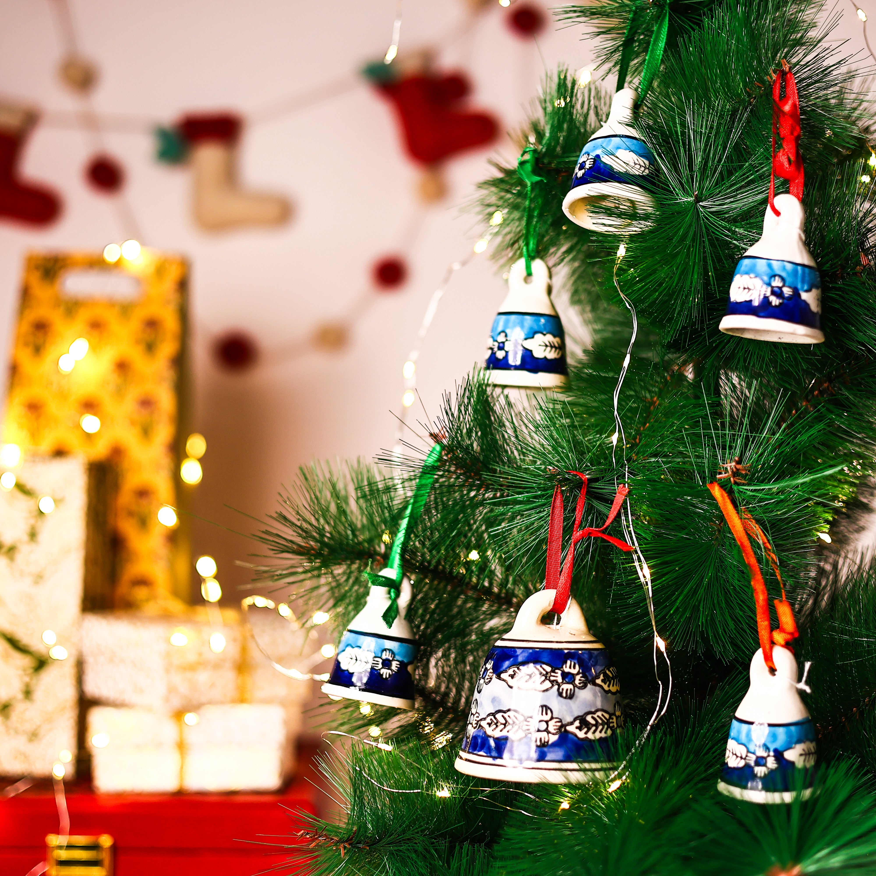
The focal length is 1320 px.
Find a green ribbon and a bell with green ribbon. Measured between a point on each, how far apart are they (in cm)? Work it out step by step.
Green ribbon: pixel (405, 535), depth ≈ 74.3 cm
Bell with green ribbon: pixel (385, 623), depth ≈ 72.6 cm
Gap in the image plane ≈ 4.8 cm
Depth gap = 74.3 − 72.6 = 1.7 cm
Total distance = √(gap in the image plane² + depth gap²) = √(4.8² + 1.7²) = 5.1 cm
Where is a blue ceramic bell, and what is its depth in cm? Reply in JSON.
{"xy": [543, 703], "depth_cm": 61.9}
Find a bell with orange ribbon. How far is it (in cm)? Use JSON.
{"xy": [769, 694], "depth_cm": 59.1}
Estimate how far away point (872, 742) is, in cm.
67.8
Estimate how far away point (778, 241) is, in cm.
62.9
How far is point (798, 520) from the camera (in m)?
0.66
